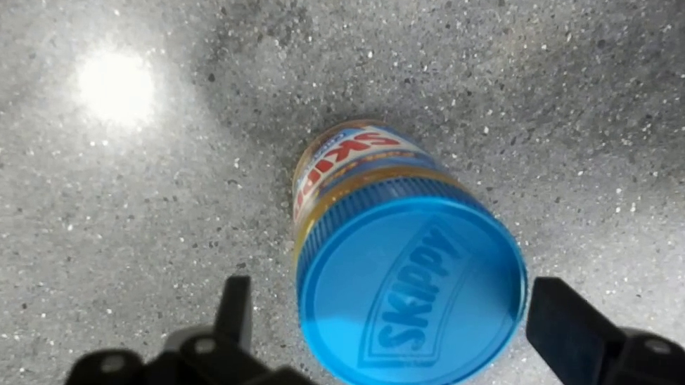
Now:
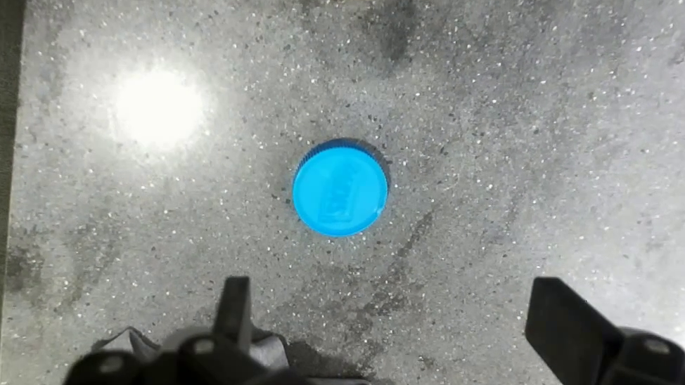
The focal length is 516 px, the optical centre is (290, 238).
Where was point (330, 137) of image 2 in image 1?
hidden
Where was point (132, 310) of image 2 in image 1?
out of view
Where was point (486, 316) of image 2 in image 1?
out of view
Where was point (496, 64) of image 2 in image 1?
hidden
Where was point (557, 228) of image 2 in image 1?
out of view
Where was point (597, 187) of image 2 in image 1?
out of view
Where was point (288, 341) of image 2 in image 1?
out of view
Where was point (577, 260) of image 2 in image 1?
out of view
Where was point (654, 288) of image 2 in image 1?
out of view
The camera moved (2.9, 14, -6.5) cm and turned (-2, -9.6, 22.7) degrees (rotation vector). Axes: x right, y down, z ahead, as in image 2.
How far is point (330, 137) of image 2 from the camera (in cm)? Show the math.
Same point in image 1: hidden, so can't triangulate
Depth: about 38.9 cm
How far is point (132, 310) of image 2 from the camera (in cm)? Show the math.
Same point in image 1: out of view, so can't triangulate
Depth: about 45.1 cm
